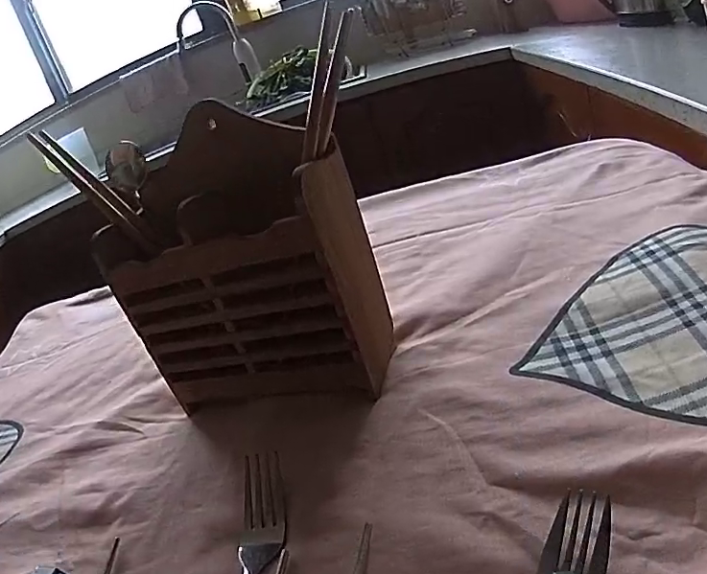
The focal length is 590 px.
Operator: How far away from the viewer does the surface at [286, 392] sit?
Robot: about 14.0 in
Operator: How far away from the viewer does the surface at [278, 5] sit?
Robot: about 71.8 in
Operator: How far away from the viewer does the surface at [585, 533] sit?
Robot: about 8.0 in
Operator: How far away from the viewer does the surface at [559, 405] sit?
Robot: about 11.1 in
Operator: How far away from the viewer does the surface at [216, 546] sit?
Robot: about 10.4 in
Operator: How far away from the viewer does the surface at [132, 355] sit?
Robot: about 19.3 in
